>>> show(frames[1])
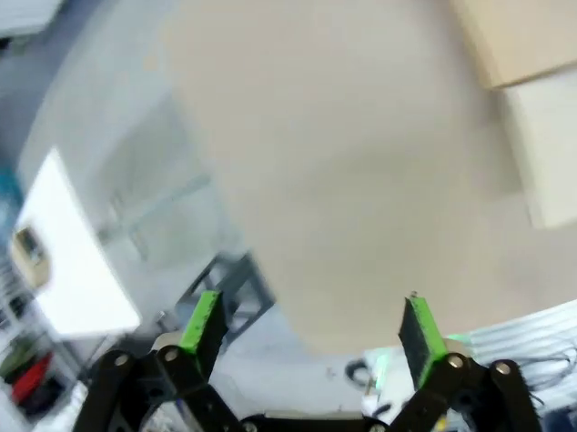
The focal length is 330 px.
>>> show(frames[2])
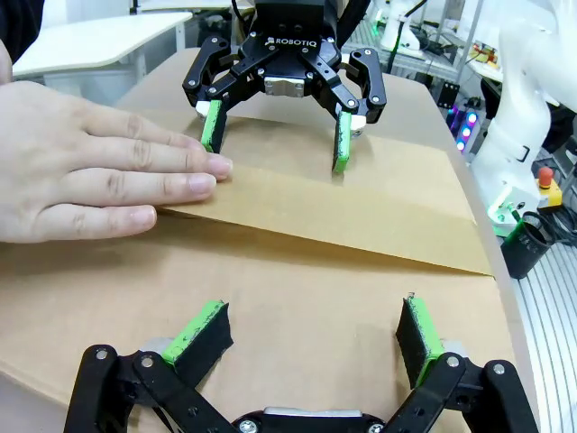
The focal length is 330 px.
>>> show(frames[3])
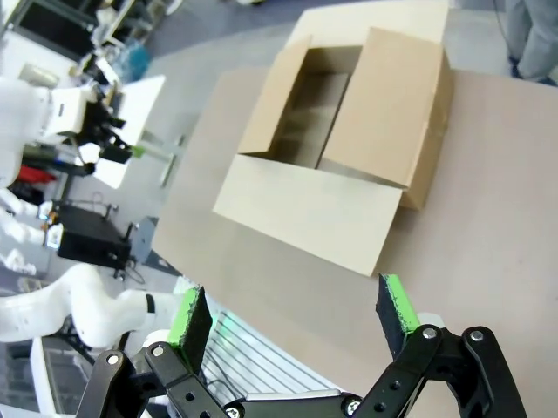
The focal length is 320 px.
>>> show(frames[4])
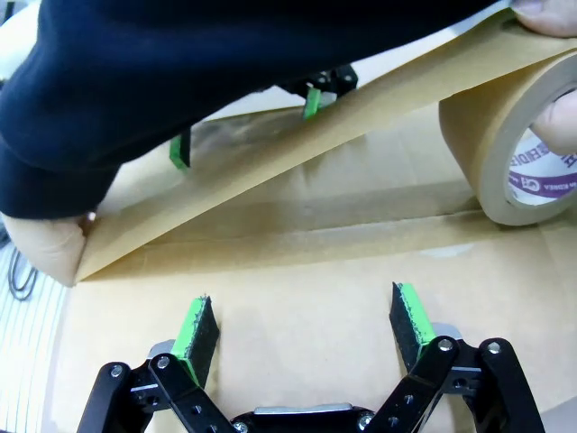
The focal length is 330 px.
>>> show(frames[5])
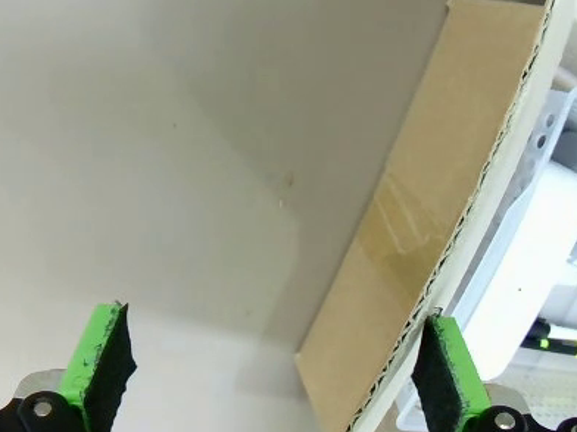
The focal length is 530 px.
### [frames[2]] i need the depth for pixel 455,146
about 49.1 cm

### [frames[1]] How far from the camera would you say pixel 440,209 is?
about 36.5 cm

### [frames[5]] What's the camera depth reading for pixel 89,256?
about 29.5 cm

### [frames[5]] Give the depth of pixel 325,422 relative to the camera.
about 29.6 cm

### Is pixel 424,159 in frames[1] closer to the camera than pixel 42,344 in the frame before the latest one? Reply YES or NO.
YES

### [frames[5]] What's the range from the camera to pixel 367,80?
about 29.3 cm

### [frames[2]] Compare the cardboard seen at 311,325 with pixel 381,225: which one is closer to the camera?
the cardboard seen at 311,325

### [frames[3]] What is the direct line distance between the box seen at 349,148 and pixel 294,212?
about 13.0 cm

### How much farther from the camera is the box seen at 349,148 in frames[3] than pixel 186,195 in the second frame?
25.7 cm

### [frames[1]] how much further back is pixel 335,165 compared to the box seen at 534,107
about 20.9 cm

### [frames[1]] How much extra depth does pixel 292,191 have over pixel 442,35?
about 15.5 cm

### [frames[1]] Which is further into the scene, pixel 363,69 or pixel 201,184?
pixel 201,184

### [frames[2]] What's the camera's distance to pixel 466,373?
about 9.0 cm

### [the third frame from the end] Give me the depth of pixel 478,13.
about 126.1 cm

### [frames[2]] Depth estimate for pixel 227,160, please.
about 18.5 cm

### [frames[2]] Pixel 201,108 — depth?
about 21.9 cm

